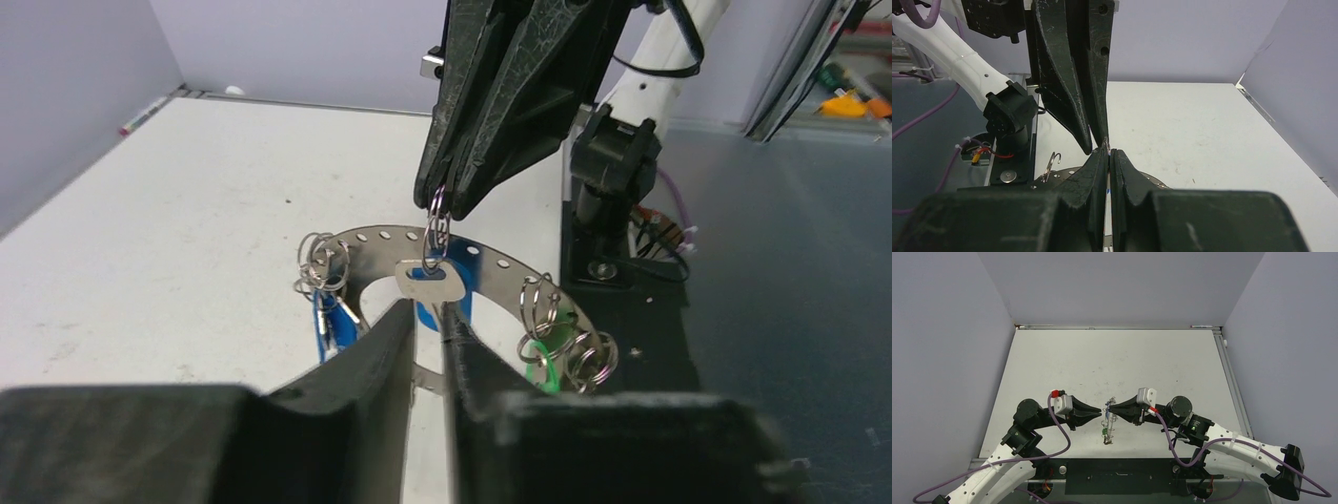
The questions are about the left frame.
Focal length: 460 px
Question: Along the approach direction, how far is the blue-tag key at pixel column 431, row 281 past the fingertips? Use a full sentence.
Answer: Ignoring sideways offset, the blue-tag key at pixel column 431, row 281 is ahead of the fingertips along the approach axis by 1.5 cm.

